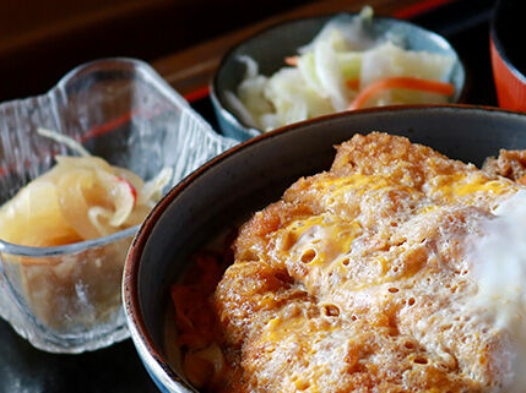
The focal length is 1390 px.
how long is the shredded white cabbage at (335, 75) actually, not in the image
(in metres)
0.090 m
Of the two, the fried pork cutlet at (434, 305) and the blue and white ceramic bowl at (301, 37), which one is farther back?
the blue and white ceramic bowl
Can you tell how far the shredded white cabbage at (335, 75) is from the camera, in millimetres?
542 mm
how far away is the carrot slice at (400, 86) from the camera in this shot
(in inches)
21.2 in
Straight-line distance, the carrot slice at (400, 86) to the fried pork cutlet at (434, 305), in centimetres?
20.0 cm
